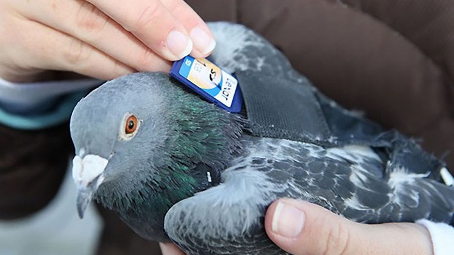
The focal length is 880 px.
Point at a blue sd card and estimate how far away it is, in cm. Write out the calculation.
Position in the image: (209, 82)
Opposite edges: (175, 61), (242, 103)
Apparent span = √((242 - 175)² + (103 - 61)²) = 79 px
True span ≈ 3.0 cm
Depth = focal length × true span / apparent span = 880 × 3.0 / 79 = 33.4 cm
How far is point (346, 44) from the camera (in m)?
0.401
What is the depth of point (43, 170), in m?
0.435
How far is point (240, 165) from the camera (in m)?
0.335
